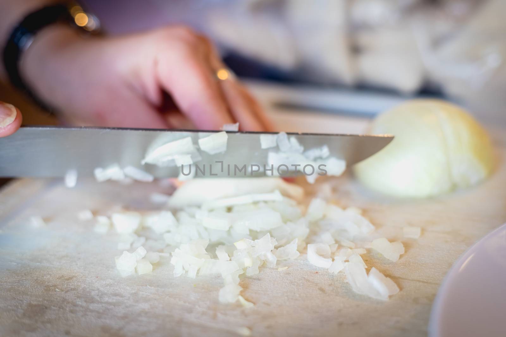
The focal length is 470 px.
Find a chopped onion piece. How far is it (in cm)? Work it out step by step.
Pixel: (230, 189)
Edge pixels: (172, 195), (299, 186)
Apparent size = √((299 − 172)² + (195 − 186)²) = 127 px
True size ≈ 6.7 cm
Distance from the camera = focal length × true size ÷ apparent size = 470 × 6.7 ÷ 127 = 24.8 cm
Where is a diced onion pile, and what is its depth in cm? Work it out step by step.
Pixel: (245, 220)
Edge pixels: (32, 220), (418, 236)
Apparent size = √((418 − 32)² + (236 − 220)²) = 386 px
True size ≈ 18.6 cm
Distance from the camera = focal length × true size ÷ apparent size = 470 × 18.6 ÷ 386 = 22.6 cm
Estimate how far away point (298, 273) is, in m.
0.206
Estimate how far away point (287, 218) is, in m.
0.236
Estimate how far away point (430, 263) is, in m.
0.208
